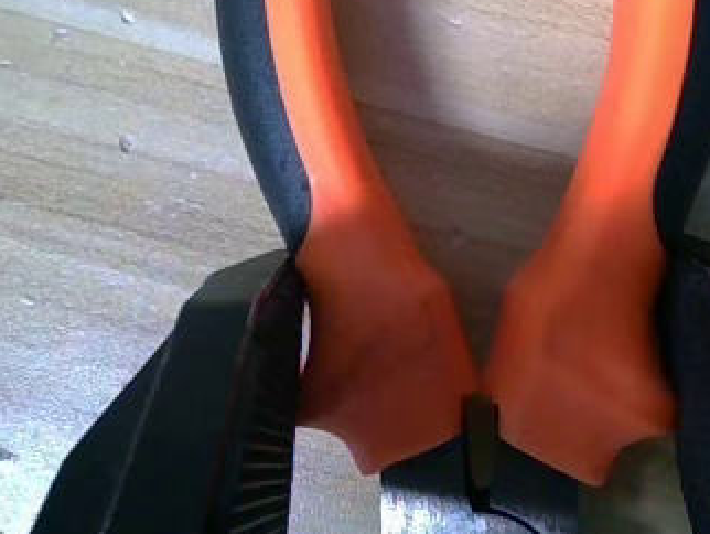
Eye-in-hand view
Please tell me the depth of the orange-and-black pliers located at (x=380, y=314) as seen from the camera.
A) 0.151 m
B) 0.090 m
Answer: B)
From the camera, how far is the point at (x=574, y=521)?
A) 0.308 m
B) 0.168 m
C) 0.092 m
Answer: C)
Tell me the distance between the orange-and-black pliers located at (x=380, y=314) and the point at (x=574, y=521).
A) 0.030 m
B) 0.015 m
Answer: A)
